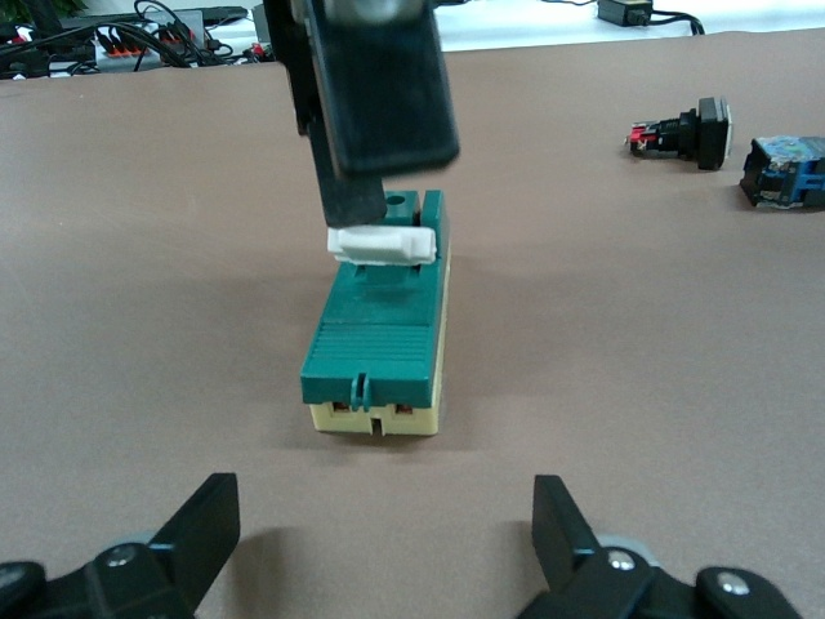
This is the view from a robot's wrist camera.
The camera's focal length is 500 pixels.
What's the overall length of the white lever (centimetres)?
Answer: About 4.1 centimeters.
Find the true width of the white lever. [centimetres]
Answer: About 1.4 centimeters.
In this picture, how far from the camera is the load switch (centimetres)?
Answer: About 17.4 centimeters.
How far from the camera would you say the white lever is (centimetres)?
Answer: About 18.1 centimeters.
